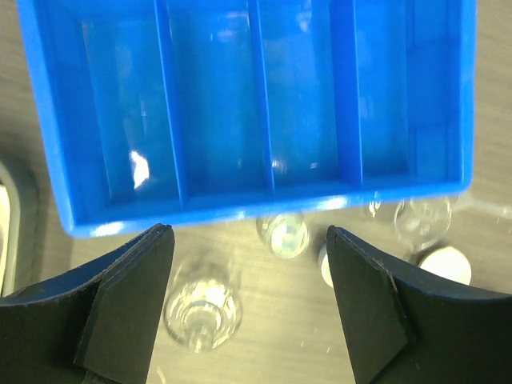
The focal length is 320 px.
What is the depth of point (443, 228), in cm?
37.0
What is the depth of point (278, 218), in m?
0.261
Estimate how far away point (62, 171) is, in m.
0.240
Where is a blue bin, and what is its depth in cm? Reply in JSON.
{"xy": [240, 210], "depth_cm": 25.6}
